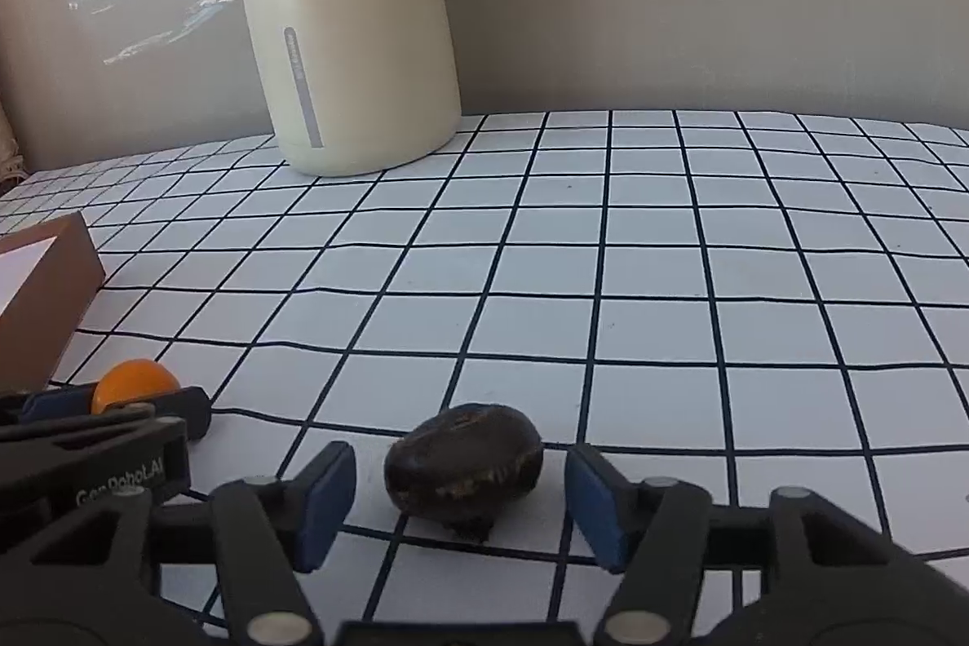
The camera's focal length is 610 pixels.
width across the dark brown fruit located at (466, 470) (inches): 1.4
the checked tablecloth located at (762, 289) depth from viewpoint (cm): 22.6
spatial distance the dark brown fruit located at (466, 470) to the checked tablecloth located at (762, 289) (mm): 160
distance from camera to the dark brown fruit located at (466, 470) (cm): 12.9
